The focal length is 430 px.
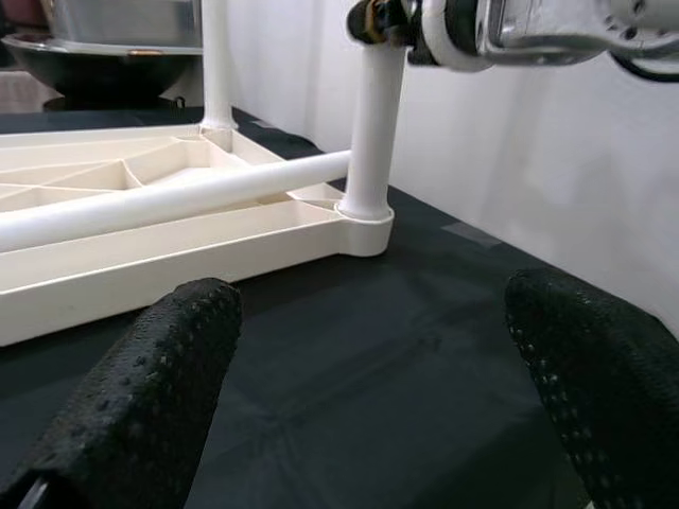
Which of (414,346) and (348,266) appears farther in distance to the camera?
(348,266)

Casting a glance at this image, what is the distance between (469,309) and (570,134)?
0.634 feet

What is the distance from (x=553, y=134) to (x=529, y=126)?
2.5 cm

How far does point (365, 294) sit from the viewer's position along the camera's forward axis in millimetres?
340

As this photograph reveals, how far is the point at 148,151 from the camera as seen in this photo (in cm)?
52.8

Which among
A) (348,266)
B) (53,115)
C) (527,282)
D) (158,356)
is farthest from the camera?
(53,115)

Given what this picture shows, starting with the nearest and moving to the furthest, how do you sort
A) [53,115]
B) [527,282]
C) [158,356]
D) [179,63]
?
[158,356] < [527,282] < [53,115] < [179,63]

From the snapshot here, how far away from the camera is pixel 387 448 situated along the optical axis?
0.22m

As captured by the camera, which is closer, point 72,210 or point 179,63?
point 72,210

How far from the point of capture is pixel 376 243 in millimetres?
386

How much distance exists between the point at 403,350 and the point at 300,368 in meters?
0.07

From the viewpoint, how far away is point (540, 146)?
41.6 cm

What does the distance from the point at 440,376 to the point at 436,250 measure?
0.18 metres

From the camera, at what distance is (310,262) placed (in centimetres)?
37.3

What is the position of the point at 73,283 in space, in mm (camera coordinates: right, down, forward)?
(-167, 19, 261)

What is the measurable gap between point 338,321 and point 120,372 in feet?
0.81

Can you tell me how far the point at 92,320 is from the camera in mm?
269

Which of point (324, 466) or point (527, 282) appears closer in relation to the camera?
point (527, 282)

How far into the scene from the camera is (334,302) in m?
0.32

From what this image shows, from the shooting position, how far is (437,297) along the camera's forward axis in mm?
352

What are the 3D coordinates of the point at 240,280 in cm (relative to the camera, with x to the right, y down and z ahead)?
(-8.2, 2.2, 33.3)

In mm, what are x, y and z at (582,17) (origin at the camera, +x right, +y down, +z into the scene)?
(110, -110, 200)

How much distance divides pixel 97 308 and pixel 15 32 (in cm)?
112.8
